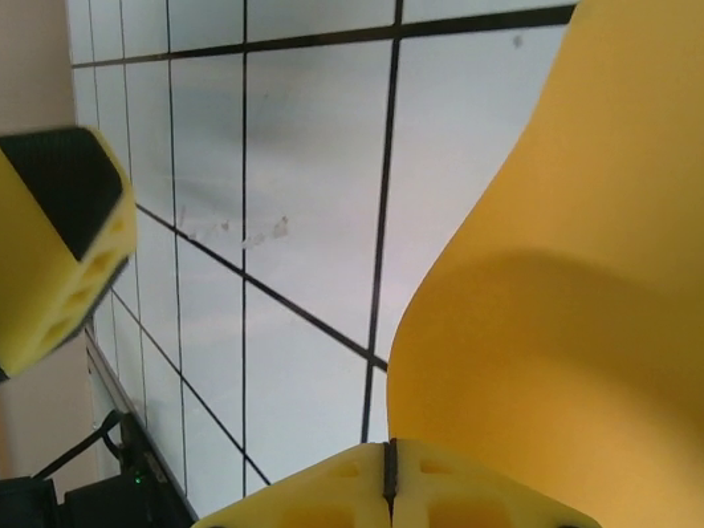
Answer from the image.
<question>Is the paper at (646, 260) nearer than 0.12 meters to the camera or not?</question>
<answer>yes</answer>
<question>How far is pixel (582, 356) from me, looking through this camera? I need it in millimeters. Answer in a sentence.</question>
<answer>From the viewpoint of this photo, pixel (582, 356) is 105 millimeters away.</answer>
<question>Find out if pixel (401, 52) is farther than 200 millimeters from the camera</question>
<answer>no</answer>
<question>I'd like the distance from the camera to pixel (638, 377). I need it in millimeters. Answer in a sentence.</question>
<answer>The range from the camera to pixel (638, 377) is 97 millimeters.</answer>
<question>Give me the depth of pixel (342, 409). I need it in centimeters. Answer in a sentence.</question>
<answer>Pixel (342, 409) lies at roughly 19.4 centimeters from the camera.</answer>
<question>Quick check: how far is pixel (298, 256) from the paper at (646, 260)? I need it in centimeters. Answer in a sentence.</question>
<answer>Between pixel (298, 256) and the paper at (646, 260), the distance is 13.6 centimeters.</answer>
